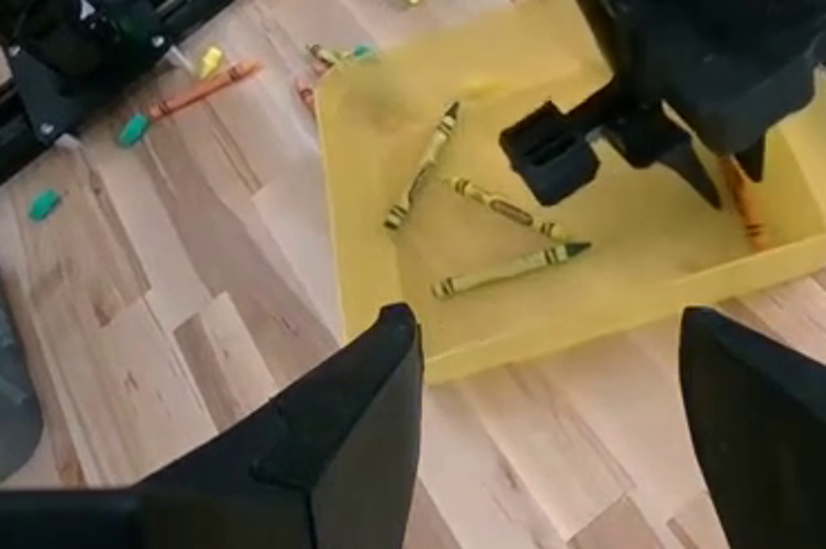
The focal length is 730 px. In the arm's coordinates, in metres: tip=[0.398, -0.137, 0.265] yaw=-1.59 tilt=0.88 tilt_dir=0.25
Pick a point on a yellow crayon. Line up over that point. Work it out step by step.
Yellow crayon: pixel (463, 184)
Going straight down, the gripper lands at: (696, 507)
Gap right in the image ~ -0.114 m
Gap up in the image ~ 0.186 m
Image right, in the arm's axes = (cos(yaw), sin(yaw)) = (cos(-1.59), sin(-1.59)) = (-0.019, -1.000)
Image up, in the arm's axes = (-sin(yaw), cos(yaw)) = (1.000, -0.019)
Move = gap right * image right + gap up * image up = -0.114 * (-0.019, -1.000) + 0.186 * (1.000, -0.019) = (0.188, 0.110) m
Target = tip + move = (0.398, -0.137) + (0.188, 0.110) = (0.586, -0.027) m
Distance to move = sqrt(0.188**2 + 0.110**2) = 0.218 m
Lined up to begin with (within 0.02 m)? 0.218 >= 0.02, so no
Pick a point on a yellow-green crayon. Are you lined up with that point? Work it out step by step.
Yellow-green crayon: pixel (447, 289)
Going straight down, the gripper lands at: (696, 507)
Gap right in the image ~ -0.122 m
Gap up in the image ~ 0.120 m
Image right, in the arm's axes = (cos(yaw), sin(yaw)) = (cos(-1.59), sin(-1.59)) = (-0.019, -1.000)
Image up, in the arm's axes = (-sin(yaw), cos(yaw)) = (1.000, -0.019)
Move = gap right * image right + gap up * image up = -0.122 * (-0.019, -1.000) + 0.120 * (1.000, -0.019) = (0.122, 0.120) m
Target = tip + move = (0.398, -0.137) + (0.122, 0.120) = (0.520, -0.017) m
Distance to move = sqrt(0.122**2 + 0.120**2) = 0.171 m
Lined up (within 0.02 m)? 0.171 >= 0.02, so no
